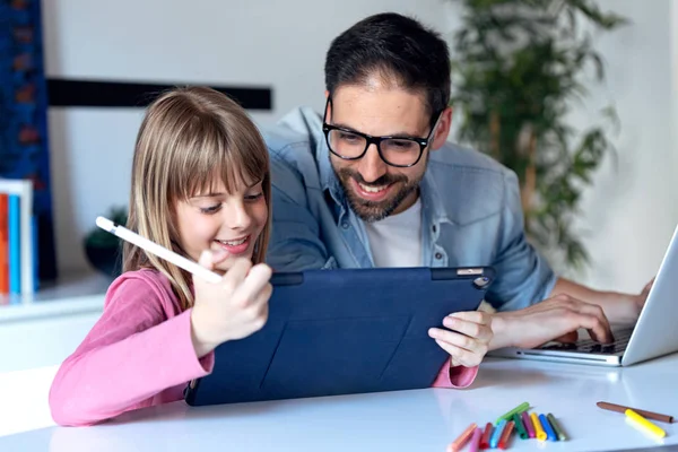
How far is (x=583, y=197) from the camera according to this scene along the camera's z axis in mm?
3443

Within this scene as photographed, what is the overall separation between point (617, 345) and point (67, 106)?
1845 mm

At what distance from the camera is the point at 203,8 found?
2783 mm

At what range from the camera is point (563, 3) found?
3164 mm

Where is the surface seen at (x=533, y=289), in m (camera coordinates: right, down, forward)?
(0.41, 0.13, 1.78)

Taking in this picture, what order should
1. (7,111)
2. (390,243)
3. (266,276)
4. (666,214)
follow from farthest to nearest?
(666,214) > (7,111) > (390,243) > (266,276)

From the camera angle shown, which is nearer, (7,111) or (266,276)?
(266,276)

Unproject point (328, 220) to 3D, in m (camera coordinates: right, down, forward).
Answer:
(-0.02, -0.01, 1.63)

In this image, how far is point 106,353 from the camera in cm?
95

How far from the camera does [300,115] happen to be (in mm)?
1742

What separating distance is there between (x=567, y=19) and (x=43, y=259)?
2236mm

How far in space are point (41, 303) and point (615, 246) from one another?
2.20m

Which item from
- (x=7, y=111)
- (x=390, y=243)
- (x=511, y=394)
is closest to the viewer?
(x=511, y=394)

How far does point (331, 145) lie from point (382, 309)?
1.92 feet

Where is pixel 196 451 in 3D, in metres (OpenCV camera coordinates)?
(-0.15, 0.23, 0.87)

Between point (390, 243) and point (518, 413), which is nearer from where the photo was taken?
point (518, 413)

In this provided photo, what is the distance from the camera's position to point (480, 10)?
3281 millimetres

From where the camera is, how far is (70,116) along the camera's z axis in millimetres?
2584

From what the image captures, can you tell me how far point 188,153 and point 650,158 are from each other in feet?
7.65

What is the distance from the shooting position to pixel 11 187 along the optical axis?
7.37ft

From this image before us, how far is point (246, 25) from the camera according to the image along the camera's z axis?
113 inches

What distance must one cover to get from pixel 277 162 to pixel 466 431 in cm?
79
